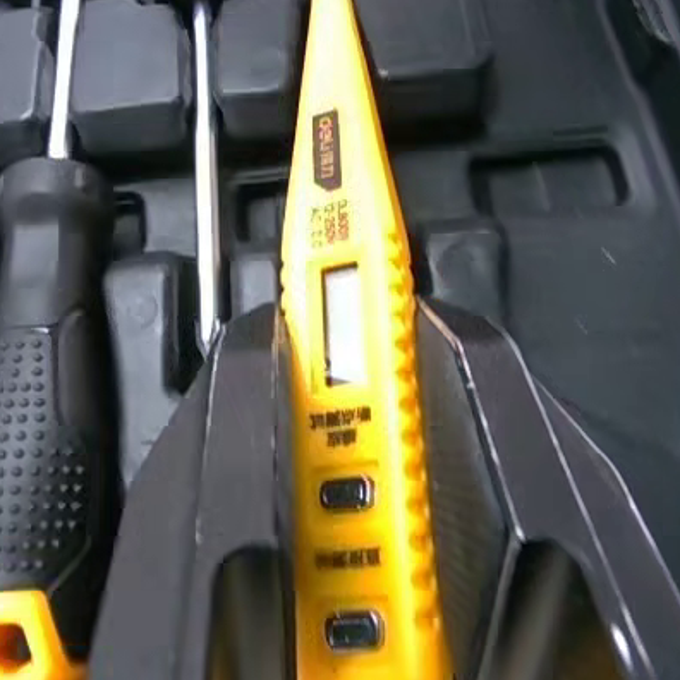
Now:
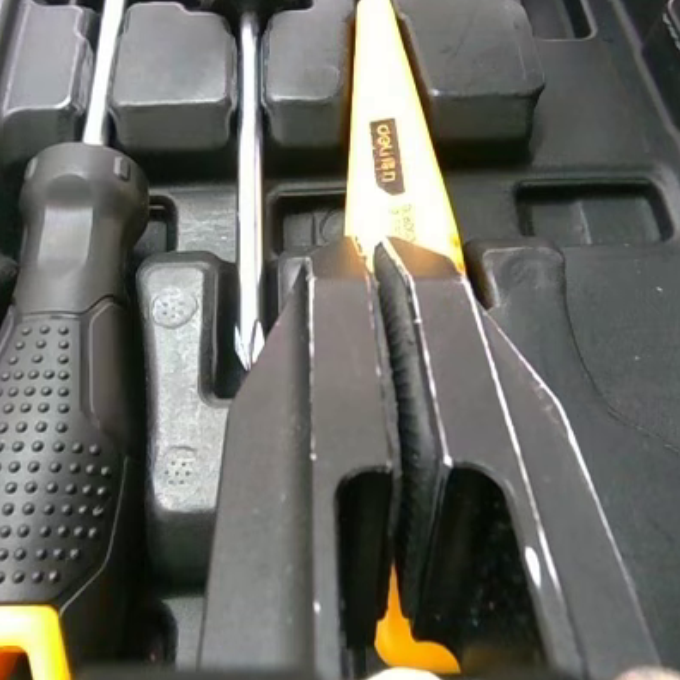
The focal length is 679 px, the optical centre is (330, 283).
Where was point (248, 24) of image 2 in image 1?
[200, 13]
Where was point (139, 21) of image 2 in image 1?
[94, 20]
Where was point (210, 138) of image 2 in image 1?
[167, 136]
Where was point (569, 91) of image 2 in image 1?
[526, 53]
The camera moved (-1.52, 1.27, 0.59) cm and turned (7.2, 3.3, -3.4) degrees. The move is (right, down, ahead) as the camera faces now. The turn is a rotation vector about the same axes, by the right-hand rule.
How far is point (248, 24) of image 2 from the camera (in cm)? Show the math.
In image 1: (200, 13)
Lens distortion: small
Corrected for the turn = (200, 13) rotated by (-7.2, -3.3, 3.4) degrees = (179, 97)
Parallax in y = 97 - 24 = 73 px
Pixels from centre = 97 - 283 = -186 px
Depth = (focal length × move down - pixels from centre × move ahead) / parallax = (679 × 1.27 - (-186) × 0.59) / 73 = (862.33 - (-109.74)) / 73 = 972.07 / 73 = 13.3 cm
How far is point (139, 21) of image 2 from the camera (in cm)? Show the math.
In image 1: (94, 20)
Lens distortion: small
Corrected for the turn = (94, 20) rotated by (-7.2, -3.3, 3.4) degrees = (73, 96)
Parallax in y = 96 - 21 = 75 px
Pixels from centre = 96 - 283 = -187 px
Depth = (focal length × move down - pixels from centre × move ahead) / parallax = (679 × 1.27 - (-187) × 0.59) / 75 = (862.33 - (-110.33)) / 75 = 972.66 / 75 = 13.0 cm
